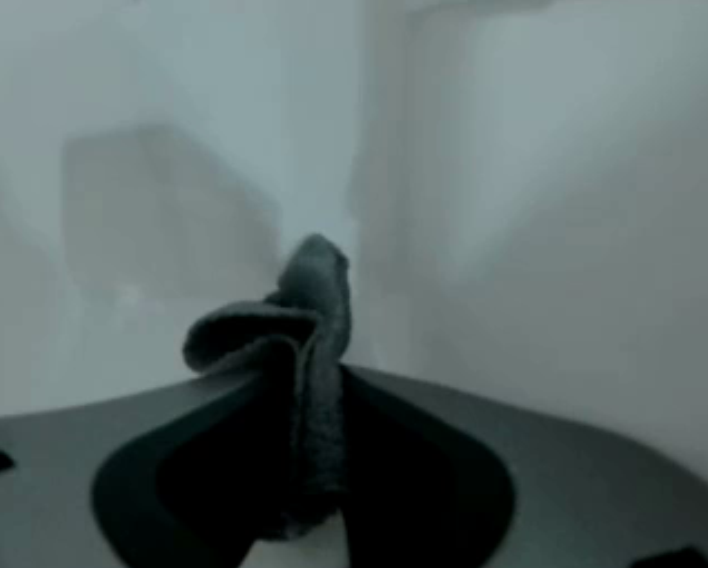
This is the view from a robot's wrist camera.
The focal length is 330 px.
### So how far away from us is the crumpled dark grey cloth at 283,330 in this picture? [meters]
Roughly 0.117 m.

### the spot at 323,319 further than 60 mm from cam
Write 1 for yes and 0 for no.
1

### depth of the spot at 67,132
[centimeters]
It's about 9.3 cm away.

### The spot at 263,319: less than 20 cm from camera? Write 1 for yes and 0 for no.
1

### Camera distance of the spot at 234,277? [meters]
About 0.140 m from the camera.

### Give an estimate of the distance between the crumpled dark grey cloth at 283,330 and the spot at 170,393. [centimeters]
Close to 4.5 cm.

